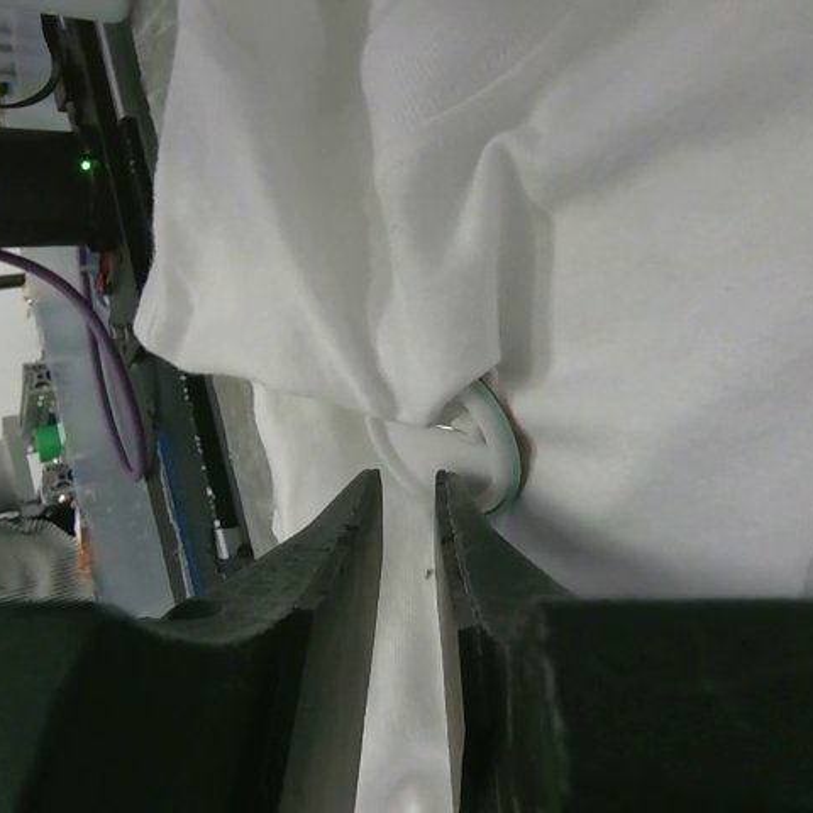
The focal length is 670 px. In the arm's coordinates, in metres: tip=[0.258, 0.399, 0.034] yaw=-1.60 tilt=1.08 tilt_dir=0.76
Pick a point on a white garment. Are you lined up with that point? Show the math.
White garment: pixel (674, 212)
Spot straight below the gripper: (424, 481)
Offset right in the picture: about 0.055 m
Offset up in the picture: about 0.056 m
Picture right, in the arm's axes = (cos(yaw), sin(yaw)) = (cos(-1.60), sin(-1.60)) = (-0.029, -1.000)
Picture up, in the arm's axes = (-sin(yaw), cos(yaw)) = (1.000, -0.029)
Move = offset right * picture right + offset up * picture up = 0.055 * (-0.029, -1.000) + 0.056 * (1.000, -0.029) = (0.054, -0.057) m
Goal = tip + move = (0.258, 0.399) + (0.054, -0.057) = (0.312, 0.342) m
Distance to move = sqrt(0.054^2 + (-0.057)^2) = 0.079 m
Lined up (within 0.02 m)? 0.079 >= 0.02, so no
